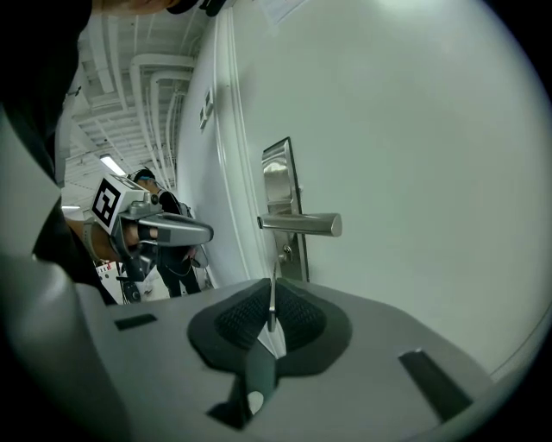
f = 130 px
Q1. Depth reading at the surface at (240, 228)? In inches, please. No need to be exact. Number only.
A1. 14

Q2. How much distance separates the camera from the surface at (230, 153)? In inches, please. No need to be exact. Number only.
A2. 12

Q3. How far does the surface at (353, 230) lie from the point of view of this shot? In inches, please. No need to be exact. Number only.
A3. 6

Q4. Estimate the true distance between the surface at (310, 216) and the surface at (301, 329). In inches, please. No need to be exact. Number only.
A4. 4

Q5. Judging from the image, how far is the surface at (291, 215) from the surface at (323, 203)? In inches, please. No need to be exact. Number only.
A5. 2

